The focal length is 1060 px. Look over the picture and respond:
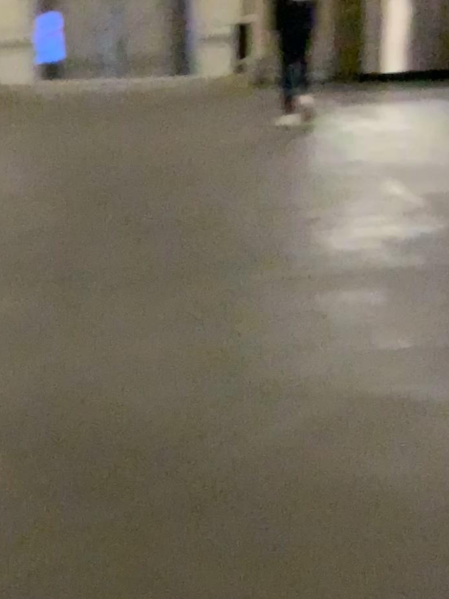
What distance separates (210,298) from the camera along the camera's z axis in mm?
4468

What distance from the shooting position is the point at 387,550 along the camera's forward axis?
2.49m

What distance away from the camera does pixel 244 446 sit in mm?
3053

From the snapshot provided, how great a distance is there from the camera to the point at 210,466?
2.93 meters

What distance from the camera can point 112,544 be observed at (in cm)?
253

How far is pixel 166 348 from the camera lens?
12.8 feet

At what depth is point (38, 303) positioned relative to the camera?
4.44 meters

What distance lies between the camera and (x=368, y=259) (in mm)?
5027
